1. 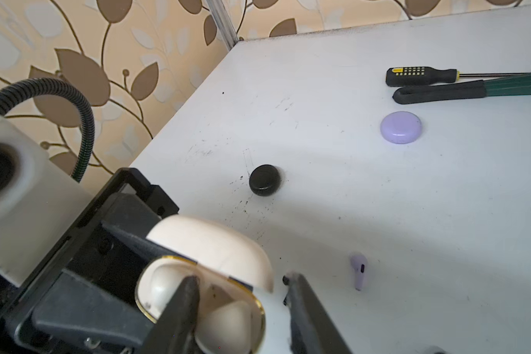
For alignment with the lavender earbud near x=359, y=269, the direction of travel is right.
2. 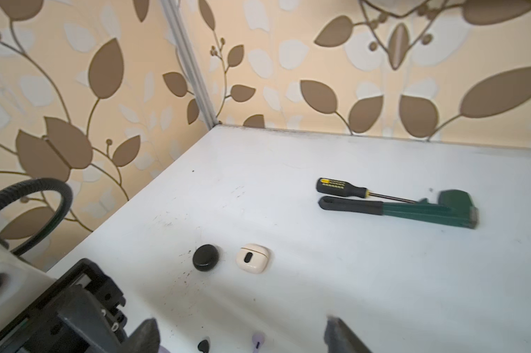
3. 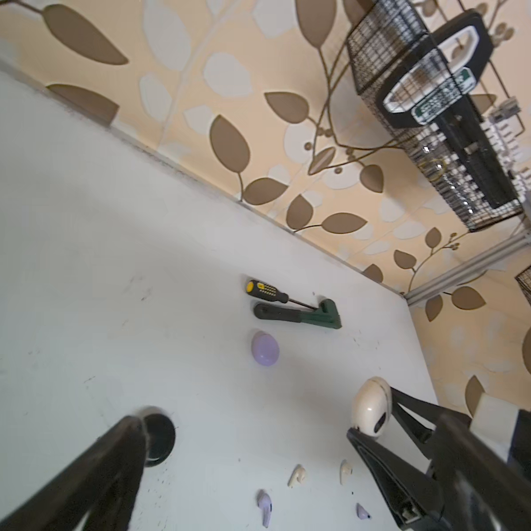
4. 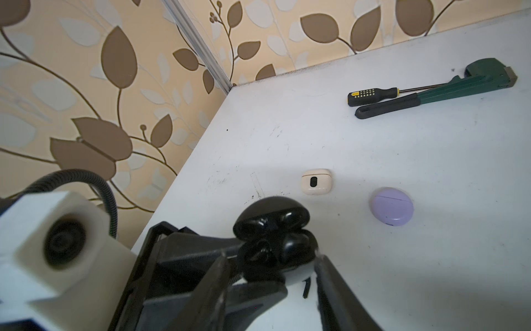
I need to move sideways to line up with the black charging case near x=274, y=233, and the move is 3mm right.
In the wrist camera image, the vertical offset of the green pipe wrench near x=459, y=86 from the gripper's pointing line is 51mm up.
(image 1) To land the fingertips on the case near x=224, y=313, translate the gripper 5mm left, 5mm down and 5mm back.
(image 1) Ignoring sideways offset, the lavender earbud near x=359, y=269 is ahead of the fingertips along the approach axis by 125mm.
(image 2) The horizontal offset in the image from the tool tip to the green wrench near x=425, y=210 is 290mm right.
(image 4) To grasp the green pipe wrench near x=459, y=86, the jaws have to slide right.
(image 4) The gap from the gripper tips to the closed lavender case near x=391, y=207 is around 229mm.
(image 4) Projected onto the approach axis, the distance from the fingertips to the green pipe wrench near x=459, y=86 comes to 268mm.
